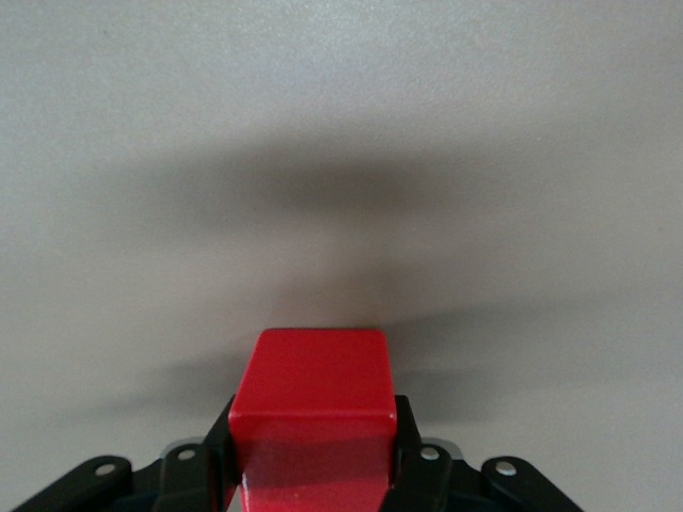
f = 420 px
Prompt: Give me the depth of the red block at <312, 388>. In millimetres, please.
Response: about 133 millimetres

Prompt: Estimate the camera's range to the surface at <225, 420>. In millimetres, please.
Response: about 136 millimetres

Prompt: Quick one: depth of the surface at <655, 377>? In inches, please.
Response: about 7.1 inches

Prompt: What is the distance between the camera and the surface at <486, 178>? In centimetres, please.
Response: about 14.7 centimetres

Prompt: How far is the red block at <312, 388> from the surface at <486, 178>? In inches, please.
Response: about 3.7 inches

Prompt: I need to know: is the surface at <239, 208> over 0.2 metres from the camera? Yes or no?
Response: no

